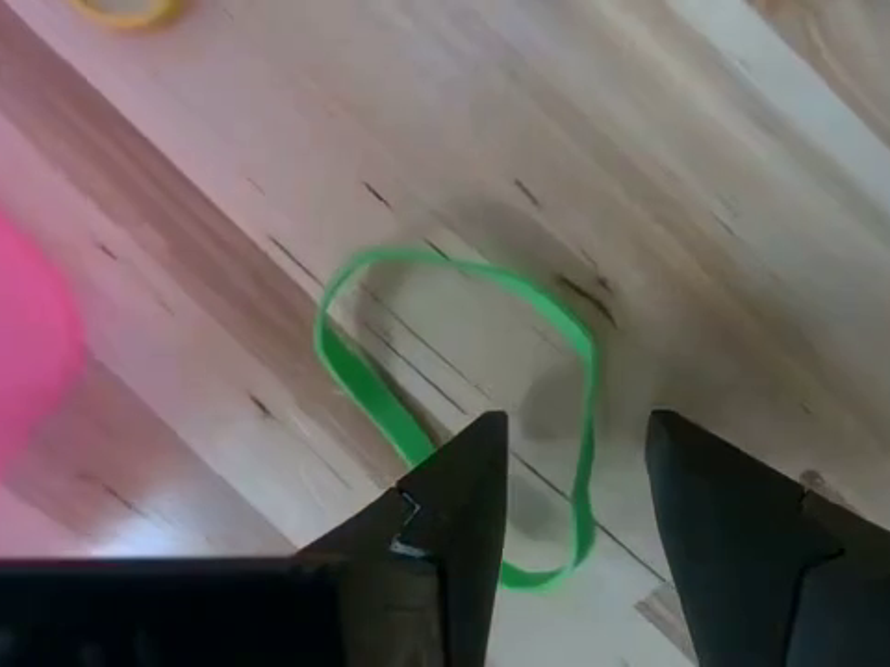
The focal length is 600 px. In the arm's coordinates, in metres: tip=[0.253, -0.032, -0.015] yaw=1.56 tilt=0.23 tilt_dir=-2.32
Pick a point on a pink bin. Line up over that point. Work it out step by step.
Pink bin: pixel (10, 339)
Where the gripper would land: (593, 436)
Gap right in the picture ≈ -0.125 m
Gap up in the picture ≈ 0.016 m
Picture right, in the arm's axes = (cos(yaw), sin(yaw)) = (cos(1.56), sin(1.56)) = (0.011, 1.000)
Picture up, in the arm's axes = (-sin(yaw), cos(yaw)) = (-1.000, 0.011)
Move = gap right × picture right + gap up × picture up = -0.125 × (0.011, 1.000) + 0.016 × (-1.000, 0.011) = (-0.017, -0.125) m
Target = tip + move = (0.253, -0.032) + (-0.017, -0.125) = (0.236, -0.157) m
Distance to move = √((-0.017)² + (-0.125)²) = 0.126 m
Lined up before the move (within 0.02 m)? 0.126 ≥ 0.02, so no
